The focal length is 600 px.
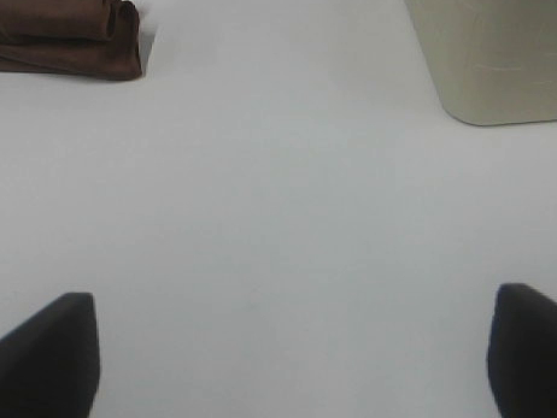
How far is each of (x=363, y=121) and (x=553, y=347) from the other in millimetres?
401

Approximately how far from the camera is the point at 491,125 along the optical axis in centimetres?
46.7

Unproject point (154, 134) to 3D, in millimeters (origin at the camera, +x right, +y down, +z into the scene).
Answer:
(-101, -61, 490)

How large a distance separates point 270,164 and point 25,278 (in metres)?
0.19

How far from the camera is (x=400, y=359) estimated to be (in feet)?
1.24

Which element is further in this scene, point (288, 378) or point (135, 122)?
point (135, 122)

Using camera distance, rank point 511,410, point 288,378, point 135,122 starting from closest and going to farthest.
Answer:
1. point 511,410
2. point 288,378
3. point 135,122

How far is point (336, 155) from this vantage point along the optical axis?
1.534 feet

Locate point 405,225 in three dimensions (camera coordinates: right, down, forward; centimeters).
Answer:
(9.0, 1.2, 42.8)

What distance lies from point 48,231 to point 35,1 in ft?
0.69

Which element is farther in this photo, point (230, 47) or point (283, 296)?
point (230, 47)

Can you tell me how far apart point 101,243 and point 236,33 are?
250mm

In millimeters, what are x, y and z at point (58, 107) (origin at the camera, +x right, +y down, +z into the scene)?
(-184, -85, 507)

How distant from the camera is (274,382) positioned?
37.1 cm

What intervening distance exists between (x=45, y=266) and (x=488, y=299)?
29.5 centimetres

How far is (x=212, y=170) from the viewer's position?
0.47m

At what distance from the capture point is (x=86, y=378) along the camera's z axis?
0.12 metres

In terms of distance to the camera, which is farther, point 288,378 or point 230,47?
point 230,47

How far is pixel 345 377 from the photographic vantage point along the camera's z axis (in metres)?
0.37

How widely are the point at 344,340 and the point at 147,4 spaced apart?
390 mm

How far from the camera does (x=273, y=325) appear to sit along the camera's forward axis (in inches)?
15.46

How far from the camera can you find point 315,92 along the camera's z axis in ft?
1.68

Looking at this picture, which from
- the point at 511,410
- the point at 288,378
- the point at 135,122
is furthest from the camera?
the point at 135,122
